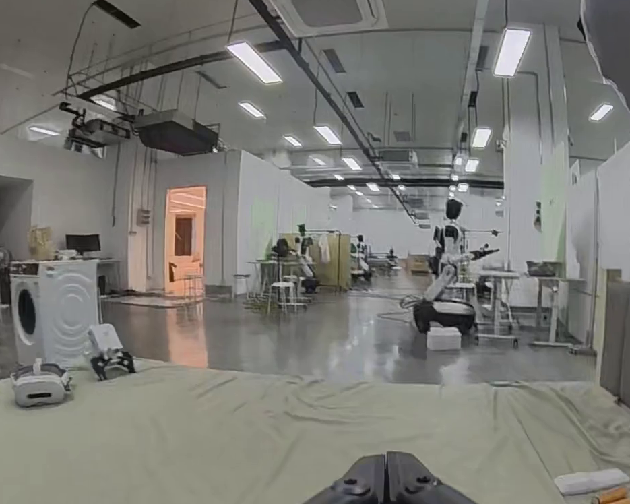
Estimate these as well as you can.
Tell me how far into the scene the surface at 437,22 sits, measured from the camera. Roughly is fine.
577 centimeters.
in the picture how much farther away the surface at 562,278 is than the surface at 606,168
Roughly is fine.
65 centimeters.
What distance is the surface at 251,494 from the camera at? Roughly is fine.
58 centimeters.
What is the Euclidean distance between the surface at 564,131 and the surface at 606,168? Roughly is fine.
334 centimeters.
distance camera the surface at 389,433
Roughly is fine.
80 centimeters.
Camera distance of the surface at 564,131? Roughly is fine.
526 centimeters.
